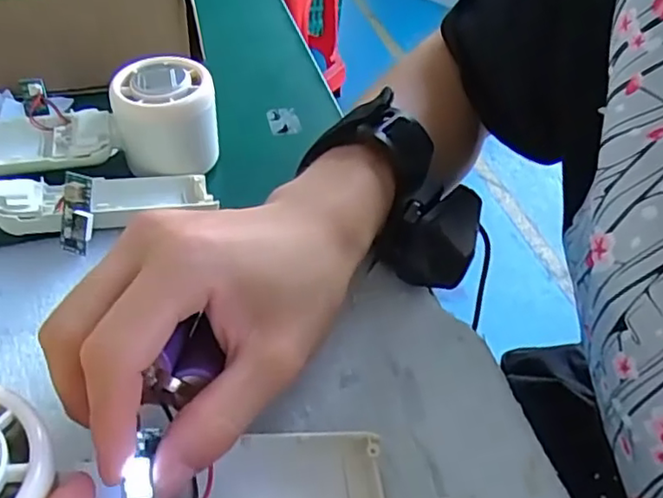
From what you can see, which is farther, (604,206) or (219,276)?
(604,206)

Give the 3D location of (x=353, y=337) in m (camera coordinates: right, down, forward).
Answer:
(0.009, 0.039, 0.284)

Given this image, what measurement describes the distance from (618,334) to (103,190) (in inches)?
10.03

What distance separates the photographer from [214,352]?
0.697 feet

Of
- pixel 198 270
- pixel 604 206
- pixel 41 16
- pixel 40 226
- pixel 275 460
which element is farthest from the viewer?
pixel 41 16

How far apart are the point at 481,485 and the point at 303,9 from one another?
1456 mm

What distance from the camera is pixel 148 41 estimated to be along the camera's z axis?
403 millimetres

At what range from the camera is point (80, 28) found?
1.246ft

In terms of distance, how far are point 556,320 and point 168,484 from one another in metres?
1.151

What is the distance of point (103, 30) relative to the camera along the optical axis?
0.388 m

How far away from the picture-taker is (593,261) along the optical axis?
0.267m

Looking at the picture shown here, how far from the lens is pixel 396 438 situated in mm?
253

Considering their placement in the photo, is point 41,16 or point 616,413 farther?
point 41,16

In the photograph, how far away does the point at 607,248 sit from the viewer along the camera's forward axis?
257mm

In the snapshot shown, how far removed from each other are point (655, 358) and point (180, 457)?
177 millimetres

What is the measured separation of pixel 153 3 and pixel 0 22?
92 mm

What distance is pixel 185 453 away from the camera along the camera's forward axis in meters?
0.197

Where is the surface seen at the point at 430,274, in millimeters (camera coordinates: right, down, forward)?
(45, 11, 293)

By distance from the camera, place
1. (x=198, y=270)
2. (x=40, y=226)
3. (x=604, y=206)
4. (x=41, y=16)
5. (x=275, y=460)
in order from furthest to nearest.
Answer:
(x=41, y=16), (x=40, y=226), (x=604, y=206), (x=275, y=460), (x=198, y=270)

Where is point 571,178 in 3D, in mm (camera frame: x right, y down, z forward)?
(115, -34, 308)

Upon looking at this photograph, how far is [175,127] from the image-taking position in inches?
12.69

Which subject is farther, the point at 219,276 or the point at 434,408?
the point at 434,408

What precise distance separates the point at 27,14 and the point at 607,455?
42.7 centimetres
